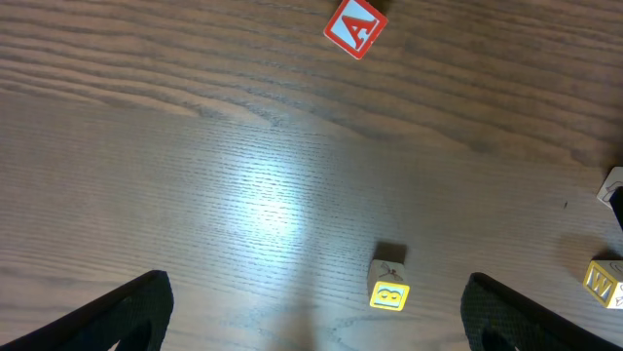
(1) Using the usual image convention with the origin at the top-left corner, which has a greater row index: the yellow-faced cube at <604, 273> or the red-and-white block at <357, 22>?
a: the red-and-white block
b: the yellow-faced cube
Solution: b
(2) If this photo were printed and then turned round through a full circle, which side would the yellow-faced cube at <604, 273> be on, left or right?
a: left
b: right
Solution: b
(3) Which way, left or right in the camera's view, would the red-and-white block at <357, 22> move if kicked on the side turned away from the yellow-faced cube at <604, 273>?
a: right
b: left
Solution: a
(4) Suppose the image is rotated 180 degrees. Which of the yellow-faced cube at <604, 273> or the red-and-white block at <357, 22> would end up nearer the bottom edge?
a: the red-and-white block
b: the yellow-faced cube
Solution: a
